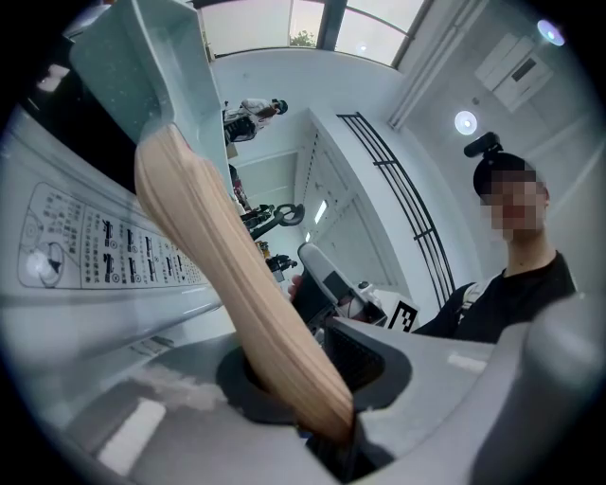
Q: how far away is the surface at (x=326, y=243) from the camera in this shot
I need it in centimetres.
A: 409.6 cm
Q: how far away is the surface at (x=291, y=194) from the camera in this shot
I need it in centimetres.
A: 443.0 cm
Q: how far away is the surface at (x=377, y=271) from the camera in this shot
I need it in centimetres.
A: 259.5 cm
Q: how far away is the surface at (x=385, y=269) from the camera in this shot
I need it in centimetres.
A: 236.6 cm
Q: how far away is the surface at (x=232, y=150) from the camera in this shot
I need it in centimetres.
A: 235.9 cm
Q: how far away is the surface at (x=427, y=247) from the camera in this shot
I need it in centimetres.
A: 203.0 cm
